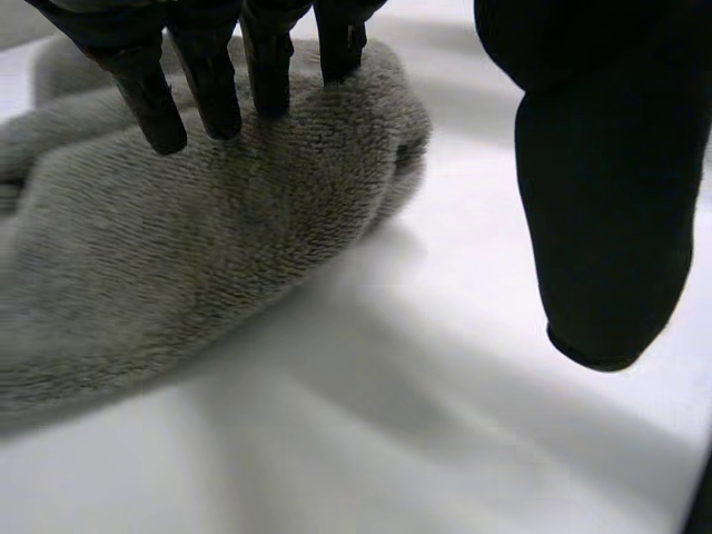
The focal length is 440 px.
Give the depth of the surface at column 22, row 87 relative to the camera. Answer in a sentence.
By my estimate, the surface at column 22, row 87 is 549 millimetres from the camera.
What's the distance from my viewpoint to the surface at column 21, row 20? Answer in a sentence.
Measured from the camera, the surface at column 21, row 20 is 654 millimetres away.
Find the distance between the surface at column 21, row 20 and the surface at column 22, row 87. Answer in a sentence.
The 3D distance between the surface at column 21, row 20 and the surface at column 22, row 87 comes to 196 millimetres.
